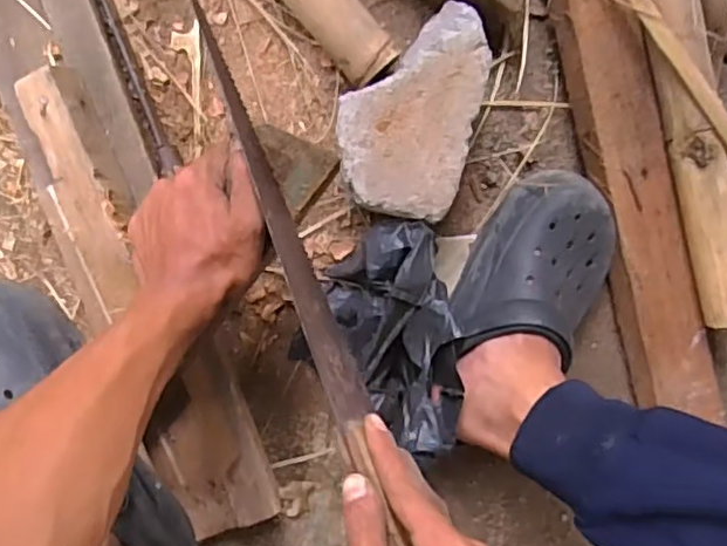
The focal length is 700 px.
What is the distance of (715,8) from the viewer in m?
0.62

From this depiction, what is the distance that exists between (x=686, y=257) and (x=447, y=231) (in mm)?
214

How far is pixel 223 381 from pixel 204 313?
7.16 inches

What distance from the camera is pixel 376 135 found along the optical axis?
0.57 m

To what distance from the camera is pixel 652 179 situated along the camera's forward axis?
641 mm

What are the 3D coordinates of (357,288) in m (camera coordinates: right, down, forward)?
(-0.006, 0.015, 0.656)

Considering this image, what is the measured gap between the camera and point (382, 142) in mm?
574

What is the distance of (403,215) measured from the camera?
591mm

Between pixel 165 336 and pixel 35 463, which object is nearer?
pixel 35 463

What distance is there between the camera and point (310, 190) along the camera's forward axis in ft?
1.48

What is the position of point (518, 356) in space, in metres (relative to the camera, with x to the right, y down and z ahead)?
(0.123, 0.067, 0.572)

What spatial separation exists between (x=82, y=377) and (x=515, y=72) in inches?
19.26

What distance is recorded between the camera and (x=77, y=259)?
0.54 meters

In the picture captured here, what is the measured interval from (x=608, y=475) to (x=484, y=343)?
143 millimetres

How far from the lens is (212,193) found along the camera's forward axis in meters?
0.44

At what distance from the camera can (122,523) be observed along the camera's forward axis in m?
0.47

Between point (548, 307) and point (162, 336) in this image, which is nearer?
point (162, 336)

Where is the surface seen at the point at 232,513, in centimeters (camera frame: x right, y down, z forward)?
(-11.6, 21.1, 61.2)

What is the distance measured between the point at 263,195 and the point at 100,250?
18.6 centimetres

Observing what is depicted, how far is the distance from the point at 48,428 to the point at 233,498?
335 millimetres

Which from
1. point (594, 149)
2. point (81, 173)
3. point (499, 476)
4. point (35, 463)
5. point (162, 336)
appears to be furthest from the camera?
point (499, 476)

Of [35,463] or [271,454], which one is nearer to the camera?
[35,463]

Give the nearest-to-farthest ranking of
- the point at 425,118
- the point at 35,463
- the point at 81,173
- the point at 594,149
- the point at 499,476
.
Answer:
the point at 35,463 < the point at 81,173 < the point at 425,118 < the point at 594,149 < the point at 499,476
